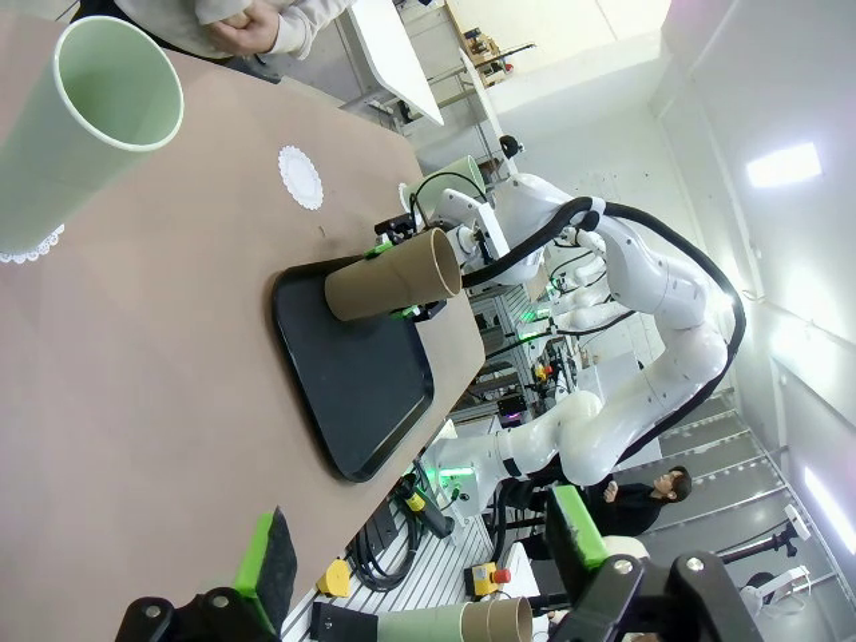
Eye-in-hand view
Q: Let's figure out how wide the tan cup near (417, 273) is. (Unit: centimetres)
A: Approx. 6.7 centimetres.
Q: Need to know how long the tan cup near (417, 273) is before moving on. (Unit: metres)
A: Approx. 0.170 metres.
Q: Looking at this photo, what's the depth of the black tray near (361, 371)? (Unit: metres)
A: Approx. 0.639 metres.
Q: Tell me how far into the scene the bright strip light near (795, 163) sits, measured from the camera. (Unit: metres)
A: Approx. 2.351 metres.
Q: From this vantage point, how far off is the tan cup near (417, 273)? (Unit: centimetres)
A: Approx. 55.1 centimetres.
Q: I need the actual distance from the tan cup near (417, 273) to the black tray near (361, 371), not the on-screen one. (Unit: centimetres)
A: Approx. 16.7 centimetres.
